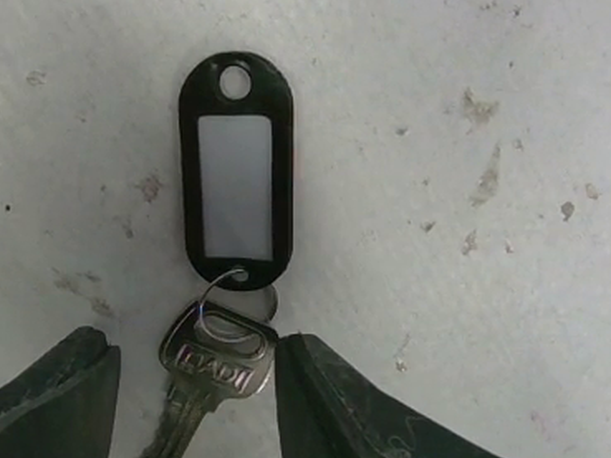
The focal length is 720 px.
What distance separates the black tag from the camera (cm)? 14.0
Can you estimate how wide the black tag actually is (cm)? 2.2
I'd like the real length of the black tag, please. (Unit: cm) 4.8
